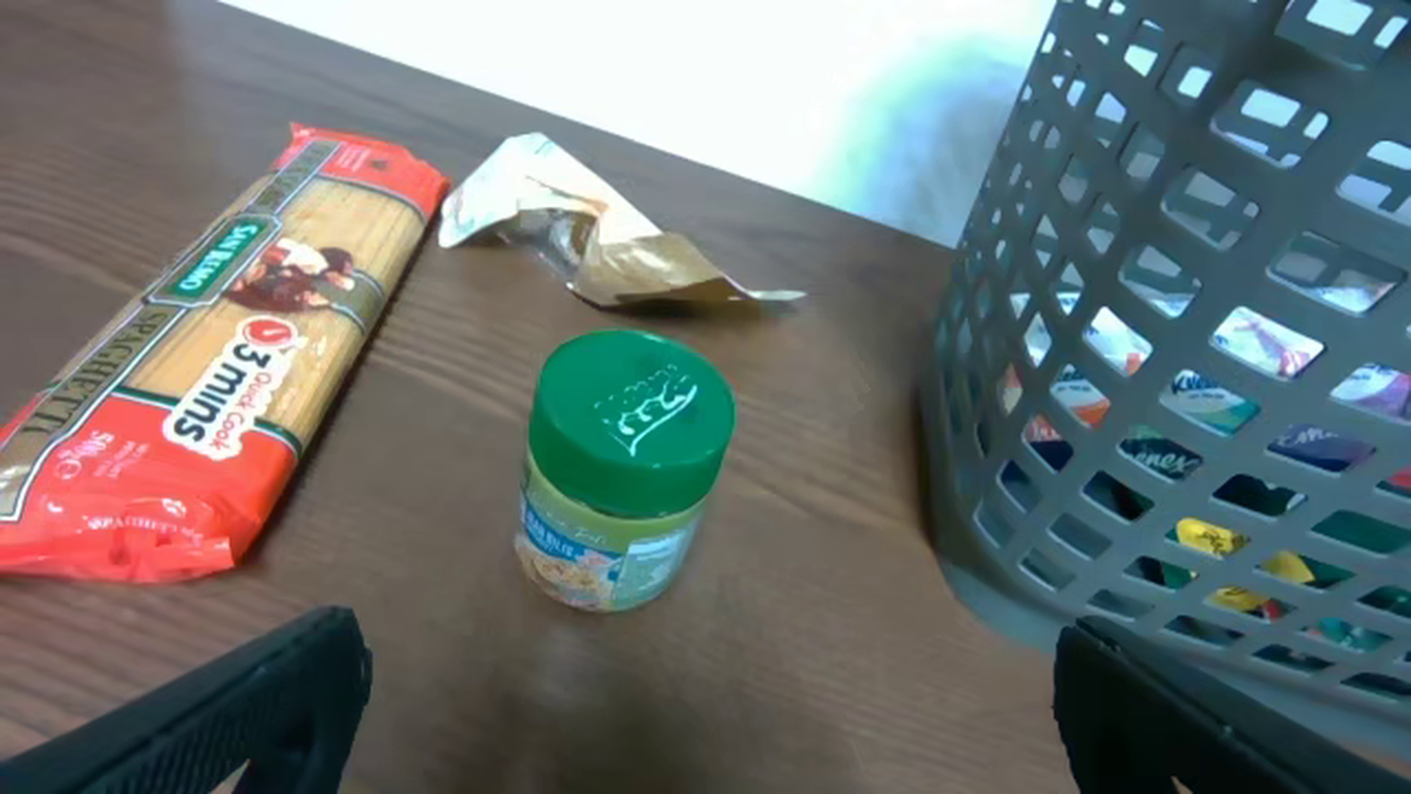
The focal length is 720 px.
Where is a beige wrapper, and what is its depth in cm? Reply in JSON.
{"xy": [536, 201], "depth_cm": 40.7}
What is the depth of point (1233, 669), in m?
0.295
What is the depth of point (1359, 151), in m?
0.159
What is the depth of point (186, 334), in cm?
27.1
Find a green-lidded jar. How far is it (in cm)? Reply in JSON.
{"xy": [633, 404], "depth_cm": 22.8}
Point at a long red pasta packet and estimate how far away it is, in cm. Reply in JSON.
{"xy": [155, 444], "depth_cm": 23.3}
